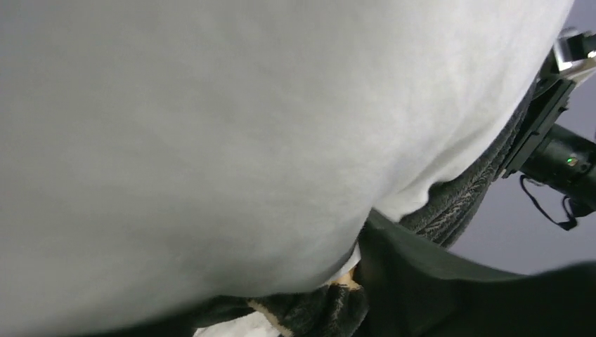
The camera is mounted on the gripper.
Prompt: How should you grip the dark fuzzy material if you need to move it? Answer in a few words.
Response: Pinch a loose fold gently.

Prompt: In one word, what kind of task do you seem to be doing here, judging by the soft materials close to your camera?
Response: Unclear

Prompt: How far from the camera would you say point x=384, y=128 is (centimeters)?
Response: I'd say 11cm.

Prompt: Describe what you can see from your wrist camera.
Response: A large, smooth, pale grey-white soft item fills most of the view, with dark fuzzy fabric beside and beneath it. A blurry dark shape is at the lower right, and a black mechanical device with a small green light and a strap or cable is at the right edge. Behind them is a plain greyish-purple surface.

Prompt: Measured from the camera, is the point @ x=232, y=126 farther than point x=529, y=217? Yes or no?
Response: no

